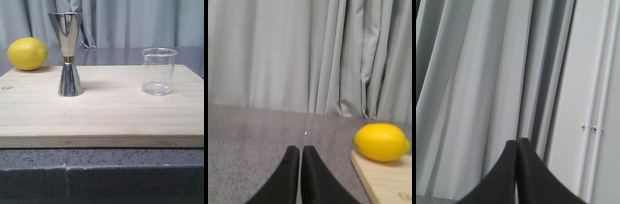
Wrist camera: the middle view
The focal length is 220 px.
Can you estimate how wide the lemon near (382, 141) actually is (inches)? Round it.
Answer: 3in
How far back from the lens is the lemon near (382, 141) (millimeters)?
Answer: 354mm
